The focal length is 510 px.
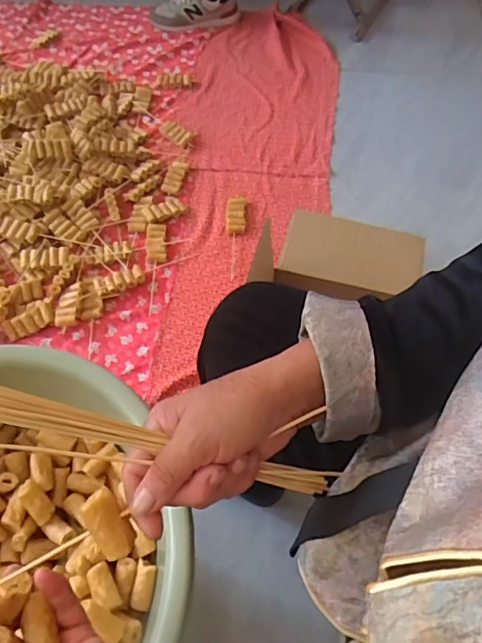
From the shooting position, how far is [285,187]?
1.179 metres

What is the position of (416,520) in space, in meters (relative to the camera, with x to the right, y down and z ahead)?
(0.069, 0.078, 0.205)

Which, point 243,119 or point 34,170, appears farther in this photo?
point 243,119

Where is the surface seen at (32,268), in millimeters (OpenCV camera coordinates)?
(-417, -108, 1008)

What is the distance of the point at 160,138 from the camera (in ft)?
4.014

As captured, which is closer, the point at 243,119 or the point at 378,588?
the point at 378,588

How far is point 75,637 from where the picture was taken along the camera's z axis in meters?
0.329

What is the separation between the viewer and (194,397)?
32.0cm

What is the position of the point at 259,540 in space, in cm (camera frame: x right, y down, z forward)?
(2.8, 32.1, 76.7)

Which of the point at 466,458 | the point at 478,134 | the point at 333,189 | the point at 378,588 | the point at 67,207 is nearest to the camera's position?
the point at 378,588

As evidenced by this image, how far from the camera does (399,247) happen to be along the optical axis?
94.4 cm

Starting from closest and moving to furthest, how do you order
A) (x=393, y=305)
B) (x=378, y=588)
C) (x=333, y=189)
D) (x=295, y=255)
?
(x=378, y=588)
(x=393, y=305)
(x=295, y=255)
(x=333, y=189)

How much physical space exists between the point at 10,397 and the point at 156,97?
1215 mm

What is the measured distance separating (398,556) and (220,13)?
1630 millimetres

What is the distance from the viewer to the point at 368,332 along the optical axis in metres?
0.329

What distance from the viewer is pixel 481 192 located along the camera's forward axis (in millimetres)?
1282

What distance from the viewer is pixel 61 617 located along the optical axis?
335 millimetres

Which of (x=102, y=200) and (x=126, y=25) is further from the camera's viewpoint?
(x=126, y=25)

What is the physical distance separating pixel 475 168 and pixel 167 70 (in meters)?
0.886

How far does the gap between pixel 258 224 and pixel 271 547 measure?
64.4 centimetres

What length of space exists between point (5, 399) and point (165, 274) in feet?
2.541

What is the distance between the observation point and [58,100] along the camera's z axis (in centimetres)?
121.8

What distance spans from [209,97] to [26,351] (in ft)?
3.446
